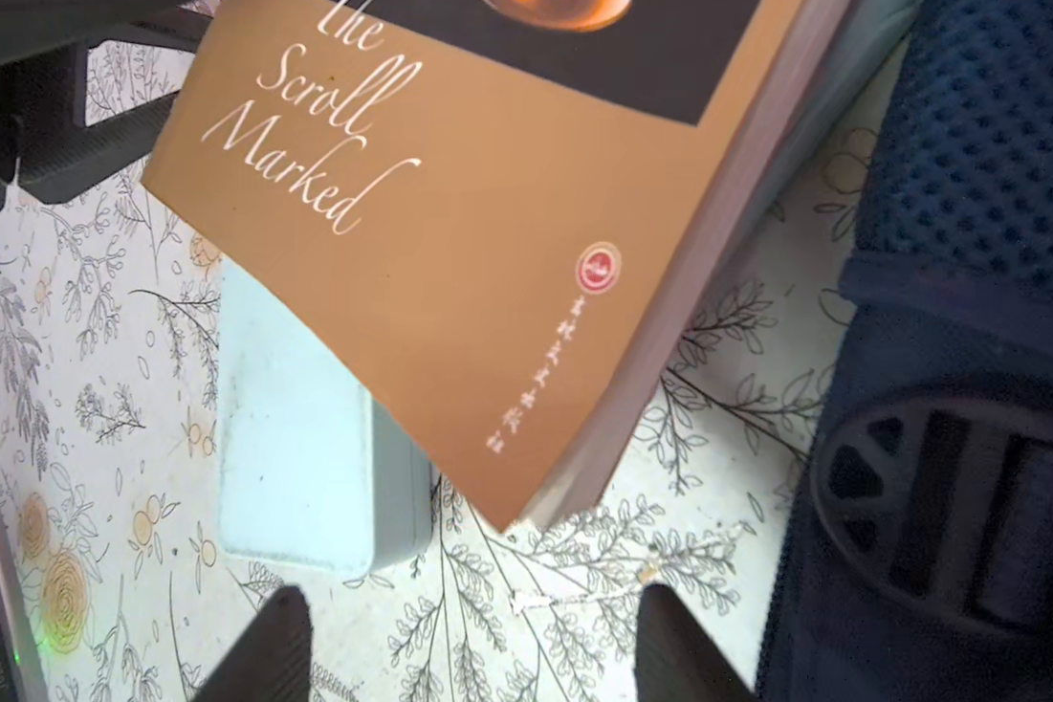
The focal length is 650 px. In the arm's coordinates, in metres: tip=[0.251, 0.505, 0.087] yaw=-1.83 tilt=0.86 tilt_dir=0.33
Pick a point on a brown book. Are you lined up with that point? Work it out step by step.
Brown book: pixel (497, 84)
Going straight down, the gripper lands at: (623, 544)
Offset right in the picture ≈ 0.000 m
Offset up in the picture ≈ 0.086 m
Picture right, in the arm's axes = (cos(yaw), sin(yaw)) = (cos(-1.83), sin(-1.83)) = (-0.256, -0.967)
Picture up, in the arm's axes = (-sin(yaw), cos(yaw)) = (0.967, -0.256)
Move = offset right × picture right + offset up × picture up = 0.000 × (-0.256, -0.967) + 0.086 × (0.967, -0.256) = (0.083, -0.022) m
Goal = tip + move = (0.251, 0.505) + (0.083, -0.022) = (0.334, 0.483) m
Distance to move = √(0.083² + (-0.022)²) = 0.086 m
Lined up (within 0.02 m)? 0.086 ≥ 0.02, so no
